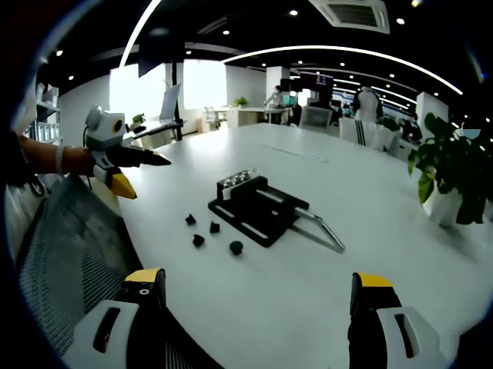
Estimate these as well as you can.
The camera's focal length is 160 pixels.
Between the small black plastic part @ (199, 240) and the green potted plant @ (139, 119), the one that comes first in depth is the small black plastic part.
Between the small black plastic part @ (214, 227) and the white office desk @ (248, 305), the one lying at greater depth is the small black plastic part.
